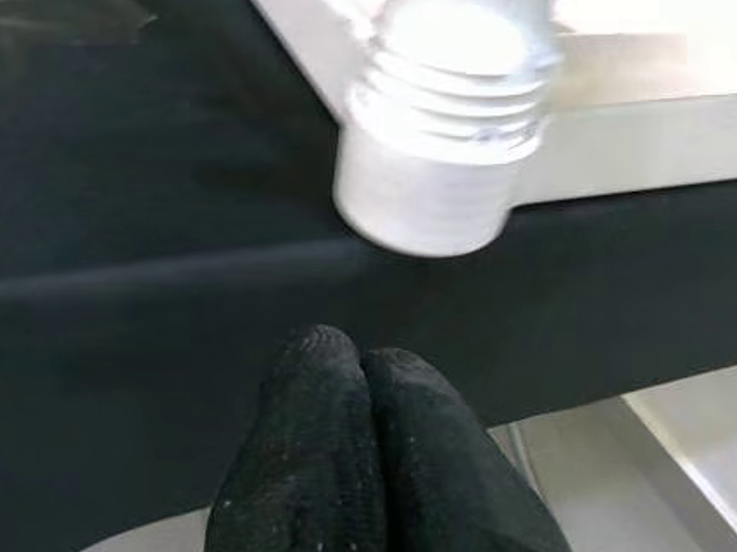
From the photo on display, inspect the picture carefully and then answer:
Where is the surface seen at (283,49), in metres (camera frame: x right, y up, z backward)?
(-0.039, 0.102, -0.316)

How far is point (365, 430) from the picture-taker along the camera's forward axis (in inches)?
2.82

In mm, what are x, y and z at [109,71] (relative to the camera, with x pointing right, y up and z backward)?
(-109, 86, -289)

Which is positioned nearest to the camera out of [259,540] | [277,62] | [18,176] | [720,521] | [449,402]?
[259,540]

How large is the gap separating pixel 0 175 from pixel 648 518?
3.422 feet

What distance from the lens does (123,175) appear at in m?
0.24

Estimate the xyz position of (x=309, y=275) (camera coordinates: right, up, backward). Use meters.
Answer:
(-0.020, 0.000, -0.231)

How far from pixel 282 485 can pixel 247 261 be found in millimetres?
164

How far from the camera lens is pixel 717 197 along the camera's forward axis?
0.976 ft

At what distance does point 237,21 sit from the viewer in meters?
0.34

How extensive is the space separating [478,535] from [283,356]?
3.4 cm

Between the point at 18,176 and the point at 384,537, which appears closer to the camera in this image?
the point at 384,537

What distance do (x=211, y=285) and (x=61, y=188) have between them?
6.4 centimetres

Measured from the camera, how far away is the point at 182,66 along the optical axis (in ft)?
0.99

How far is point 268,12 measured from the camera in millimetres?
326

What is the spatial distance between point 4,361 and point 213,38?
0.18 meters

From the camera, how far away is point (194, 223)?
229mm

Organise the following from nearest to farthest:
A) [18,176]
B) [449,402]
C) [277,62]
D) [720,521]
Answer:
[449,402] < [18,176] < [277,62] < [720,521]

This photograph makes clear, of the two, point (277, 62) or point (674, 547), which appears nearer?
point (277, 62)

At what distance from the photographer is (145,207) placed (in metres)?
0.23

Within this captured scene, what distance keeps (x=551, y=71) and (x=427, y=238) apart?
5.7 cm

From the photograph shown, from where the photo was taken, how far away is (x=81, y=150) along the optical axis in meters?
0.25

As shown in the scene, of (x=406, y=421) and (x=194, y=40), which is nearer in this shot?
(x=406, y=421)
